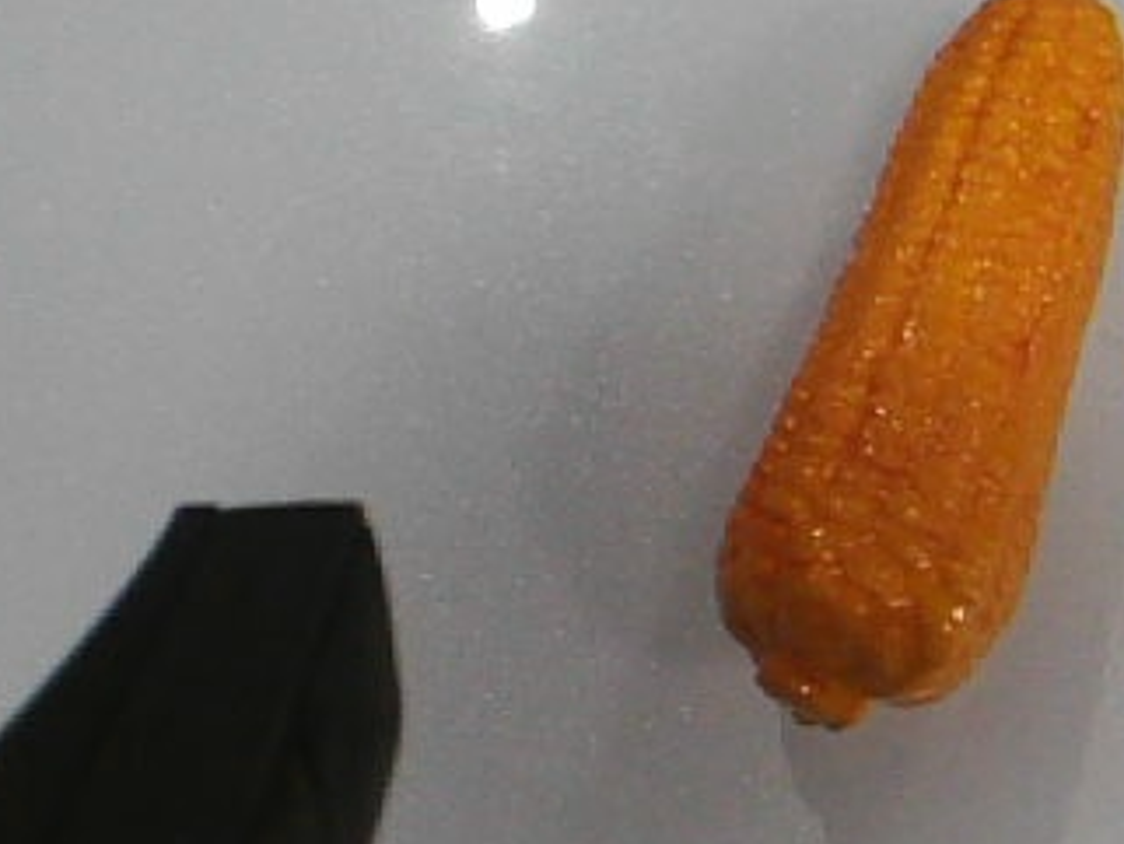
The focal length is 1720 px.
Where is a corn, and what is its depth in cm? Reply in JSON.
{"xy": [887, 516], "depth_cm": 25.8}
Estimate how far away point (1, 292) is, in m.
0.332
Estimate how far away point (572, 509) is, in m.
0.308
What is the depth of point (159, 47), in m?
0.352
